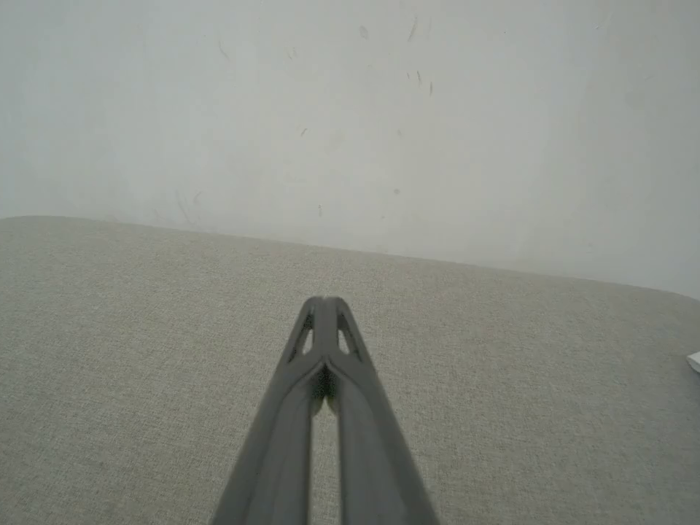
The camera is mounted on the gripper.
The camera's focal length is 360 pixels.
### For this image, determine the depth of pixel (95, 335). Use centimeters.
29.1

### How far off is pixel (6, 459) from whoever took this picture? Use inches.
8.0

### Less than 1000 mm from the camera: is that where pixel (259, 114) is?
Yes

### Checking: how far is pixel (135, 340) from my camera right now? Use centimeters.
28.9

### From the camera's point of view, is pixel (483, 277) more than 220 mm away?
Yes

